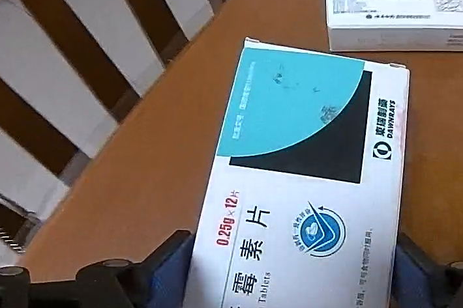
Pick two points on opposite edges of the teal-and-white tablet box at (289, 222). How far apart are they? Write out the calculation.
Actual span ~ 5.4 cm
Edges: (201, 207), (395, 242)
Span in pixels = sqrt((395 - 201)**2 + (242 - 207)**2) = 197 px
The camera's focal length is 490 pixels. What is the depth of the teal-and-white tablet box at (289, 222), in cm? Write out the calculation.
Distance = focal length * actual span / span in pixels = 490 * 5.4 / 197 = 13.4 cm
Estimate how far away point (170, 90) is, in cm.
23.7
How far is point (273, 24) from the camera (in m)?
0.251
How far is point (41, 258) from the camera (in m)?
0.200
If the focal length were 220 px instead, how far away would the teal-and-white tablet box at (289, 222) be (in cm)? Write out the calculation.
Distance = focal length * actual span / span in pixels = 220 * 5.4 / 197 = 6.0 cm
